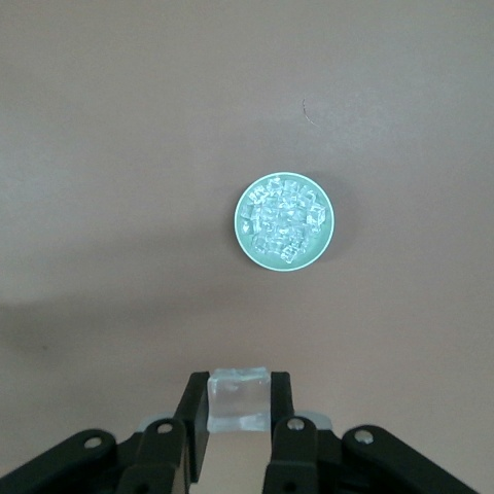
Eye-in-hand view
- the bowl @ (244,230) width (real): 5.3 inches
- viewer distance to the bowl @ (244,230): 21.8 inches
